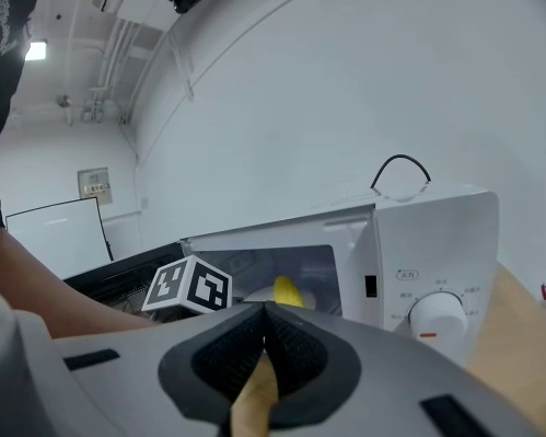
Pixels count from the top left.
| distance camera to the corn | 12.8in |
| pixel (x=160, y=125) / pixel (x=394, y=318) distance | 79.6in |
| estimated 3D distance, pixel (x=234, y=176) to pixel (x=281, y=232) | 32.4in |
